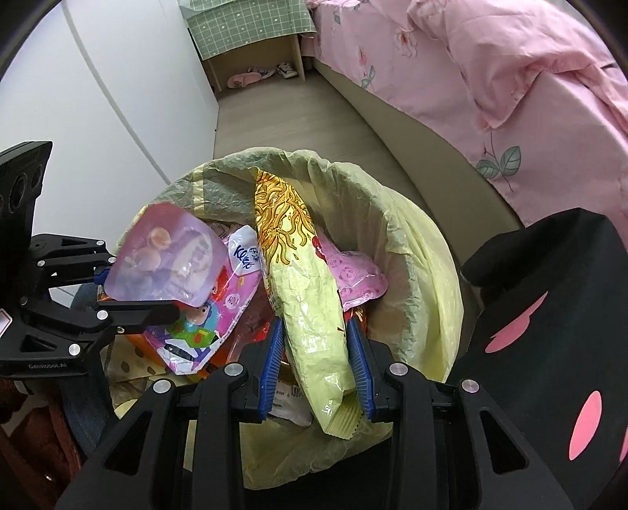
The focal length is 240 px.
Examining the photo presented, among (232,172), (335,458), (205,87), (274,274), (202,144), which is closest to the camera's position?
(335,458)

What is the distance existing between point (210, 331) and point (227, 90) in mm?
1848

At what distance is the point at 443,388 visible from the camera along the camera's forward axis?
6.8 centimetres

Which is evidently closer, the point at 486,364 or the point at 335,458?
the point at 335,458

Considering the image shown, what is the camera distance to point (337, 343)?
106 mm

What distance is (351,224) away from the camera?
0.16 meters

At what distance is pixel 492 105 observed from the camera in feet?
0.78

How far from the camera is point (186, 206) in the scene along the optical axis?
0.17 m

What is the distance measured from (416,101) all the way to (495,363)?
622 mm

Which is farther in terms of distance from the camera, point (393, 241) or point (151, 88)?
point (151, 88)

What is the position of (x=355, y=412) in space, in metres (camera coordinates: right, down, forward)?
(0.019, 0.068, 0.094)

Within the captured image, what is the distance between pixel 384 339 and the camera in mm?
120

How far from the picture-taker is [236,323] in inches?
5.59

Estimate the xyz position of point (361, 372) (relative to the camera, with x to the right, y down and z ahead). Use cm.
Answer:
(1.8, 4.1, 8.3)

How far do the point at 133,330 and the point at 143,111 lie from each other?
0.62 metres

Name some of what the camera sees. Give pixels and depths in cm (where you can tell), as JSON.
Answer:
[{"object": "green-covered side table", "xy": [251, 35]}, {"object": "pink floral duvet", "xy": [510, 77]}, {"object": "pouch", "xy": [172, 259], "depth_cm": 13.4}, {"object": "yellow noodle packet", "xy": [305, 290], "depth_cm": 11.6}, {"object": "pale yellow bag", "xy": [424, 250], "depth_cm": 12.6}]

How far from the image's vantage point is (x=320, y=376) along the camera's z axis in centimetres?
9.8

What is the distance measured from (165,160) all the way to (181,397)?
0.66 metres
